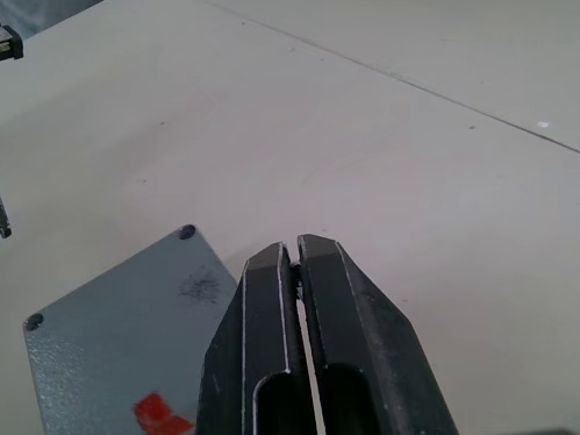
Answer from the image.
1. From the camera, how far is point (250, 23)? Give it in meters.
0.452 meters
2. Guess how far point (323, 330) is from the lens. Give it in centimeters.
6.6 centimeters
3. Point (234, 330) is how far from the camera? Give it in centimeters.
7.0 centimeters
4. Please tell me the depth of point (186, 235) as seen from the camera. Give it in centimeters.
17.6 centimeters
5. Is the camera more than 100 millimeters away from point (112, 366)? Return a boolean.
true
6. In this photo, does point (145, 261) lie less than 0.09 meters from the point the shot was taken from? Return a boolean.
false
